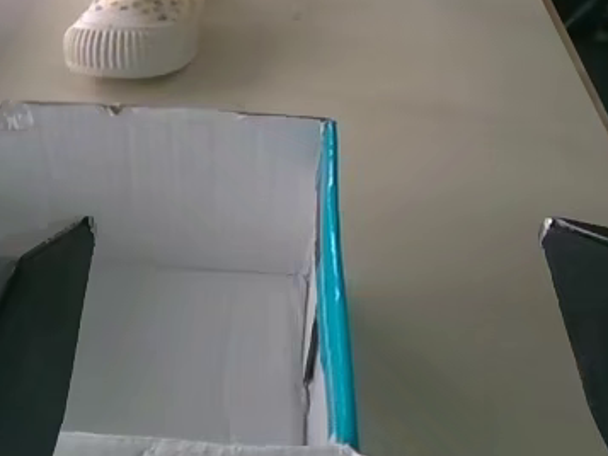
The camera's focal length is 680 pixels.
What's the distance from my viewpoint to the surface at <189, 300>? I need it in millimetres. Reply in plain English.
The distance between the camera and the surface at <189, 300> comes out to 282 millimetres.

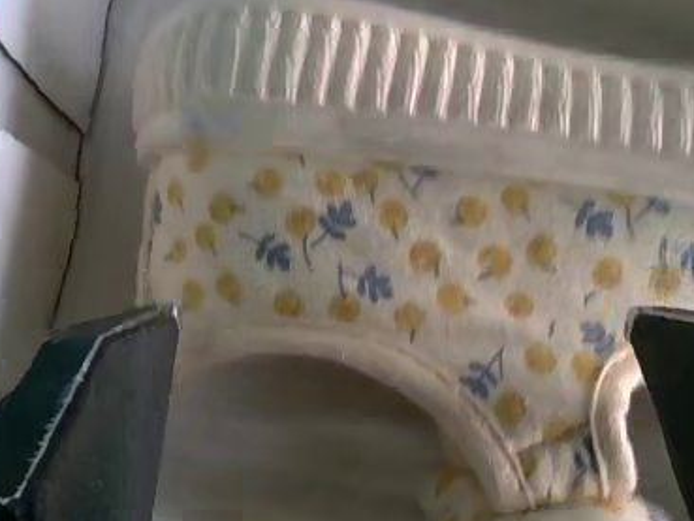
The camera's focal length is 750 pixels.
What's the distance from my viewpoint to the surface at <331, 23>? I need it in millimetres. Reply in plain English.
The distance between the camera and the surface at <331, 23> comes out to 121 millimetres.

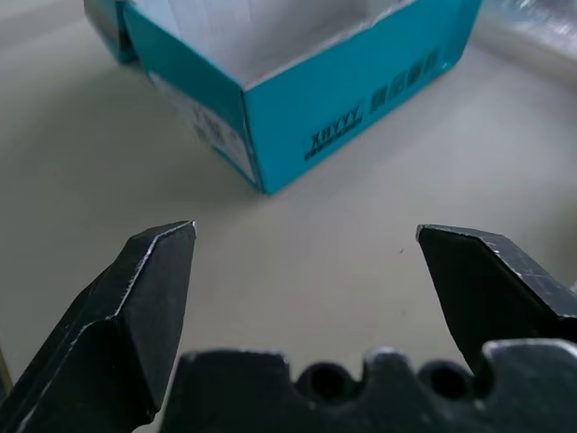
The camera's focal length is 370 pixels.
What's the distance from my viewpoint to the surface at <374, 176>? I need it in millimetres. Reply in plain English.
The distance between the camera and the surface at <374, 176> comes out to 248 millimetres.

